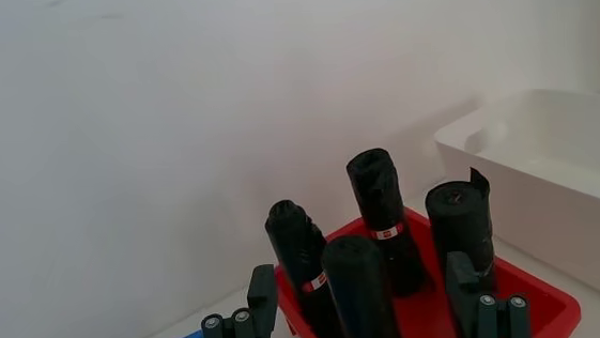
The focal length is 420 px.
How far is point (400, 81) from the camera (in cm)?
57.8
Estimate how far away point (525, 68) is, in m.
0.69
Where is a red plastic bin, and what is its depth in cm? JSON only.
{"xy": [424, 319], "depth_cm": 41.3}
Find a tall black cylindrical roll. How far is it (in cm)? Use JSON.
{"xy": [353, 260], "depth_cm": 26.7}
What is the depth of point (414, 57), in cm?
57.9
